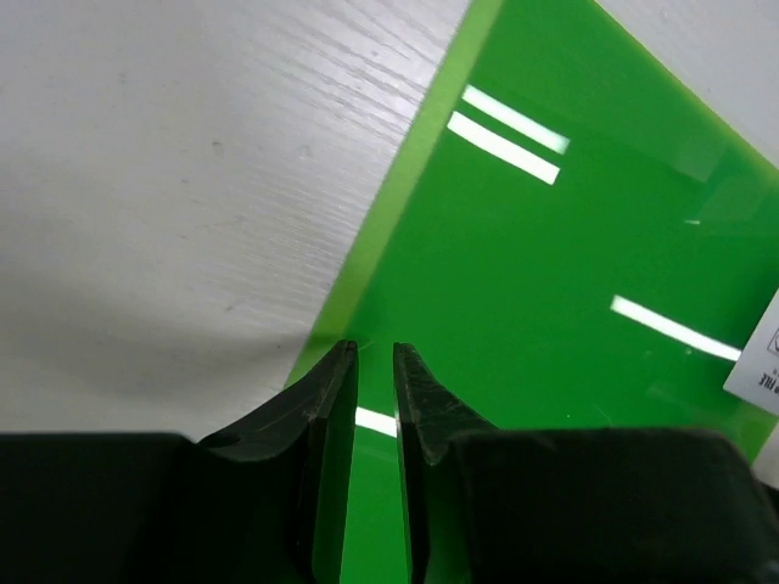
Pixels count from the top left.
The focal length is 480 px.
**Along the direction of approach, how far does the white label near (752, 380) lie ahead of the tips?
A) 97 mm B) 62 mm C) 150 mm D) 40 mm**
D) 40 mm

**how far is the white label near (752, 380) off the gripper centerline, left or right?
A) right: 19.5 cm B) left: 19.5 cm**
A) right: 19.5 cm

